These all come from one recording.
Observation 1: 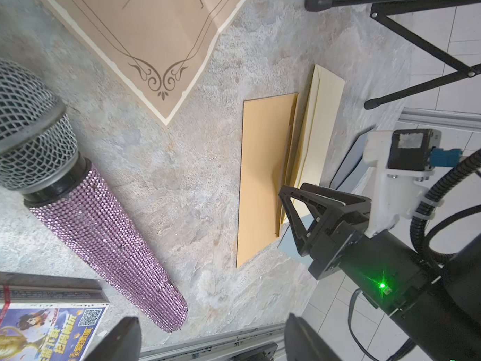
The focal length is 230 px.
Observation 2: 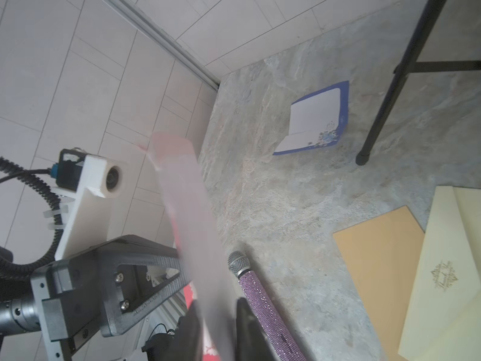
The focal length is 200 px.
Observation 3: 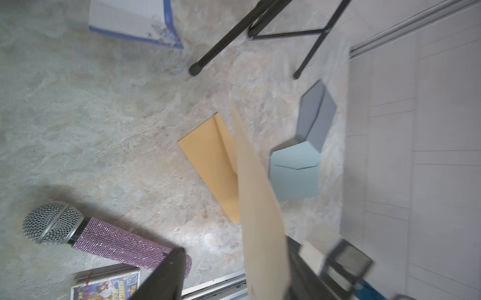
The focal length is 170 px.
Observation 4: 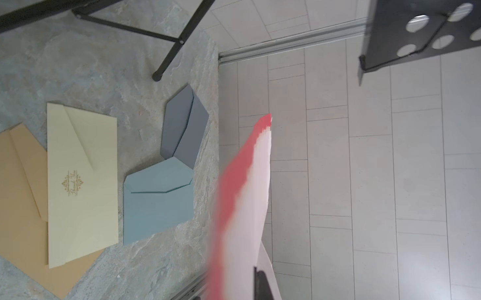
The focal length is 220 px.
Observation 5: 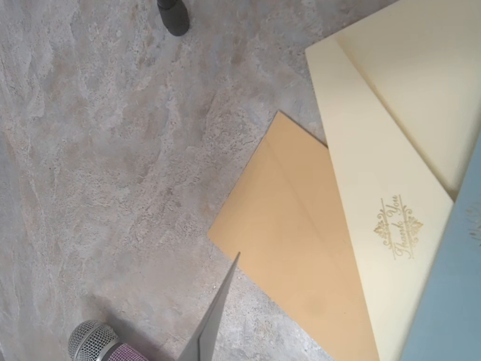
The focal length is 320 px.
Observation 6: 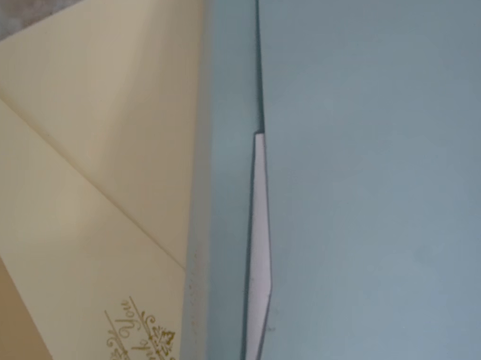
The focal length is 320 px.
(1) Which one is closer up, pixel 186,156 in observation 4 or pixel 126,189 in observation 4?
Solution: Pixel 126,189 in observation 4.
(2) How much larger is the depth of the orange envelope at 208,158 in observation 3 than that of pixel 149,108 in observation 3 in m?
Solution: 0.057 meters.
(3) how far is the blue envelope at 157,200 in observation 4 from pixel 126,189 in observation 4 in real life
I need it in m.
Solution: 0.083 meters.
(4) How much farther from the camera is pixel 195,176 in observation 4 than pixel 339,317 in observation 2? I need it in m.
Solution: 0.296 meters.
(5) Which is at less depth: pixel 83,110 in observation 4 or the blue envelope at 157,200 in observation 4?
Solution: Pixel 83,110 in observation 4.
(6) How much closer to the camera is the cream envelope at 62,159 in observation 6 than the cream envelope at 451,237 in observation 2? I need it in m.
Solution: 0.202 meters.
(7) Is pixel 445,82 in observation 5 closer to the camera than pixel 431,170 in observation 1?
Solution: Yes.
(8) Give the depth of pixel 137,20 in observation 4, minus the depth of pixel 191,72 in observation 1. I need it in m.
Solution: 0.292 meters.
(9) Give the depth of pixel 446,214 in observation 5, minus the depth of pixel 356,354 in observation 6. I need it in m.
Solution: 0.071 meters.
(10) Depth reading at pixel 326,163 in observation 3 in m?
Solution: 0.564 meters.
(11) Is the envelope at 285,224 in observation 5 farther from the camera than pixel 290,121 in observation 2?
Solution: No.
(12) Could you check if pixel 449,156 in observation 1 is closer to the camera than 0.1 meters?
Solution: No.
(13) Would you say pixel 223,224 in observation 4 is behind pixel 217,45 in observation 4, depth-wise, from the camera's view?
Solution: No.
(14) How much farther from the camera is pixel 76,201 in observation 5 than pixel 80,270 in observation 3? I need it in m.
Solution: 0.092 meters.
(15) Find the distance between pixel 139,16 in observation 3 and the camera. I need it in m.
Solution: 0.279 meters.
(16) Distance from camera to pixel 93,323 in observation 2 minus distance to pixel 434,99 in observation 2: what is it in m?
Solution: -0.204 meters.
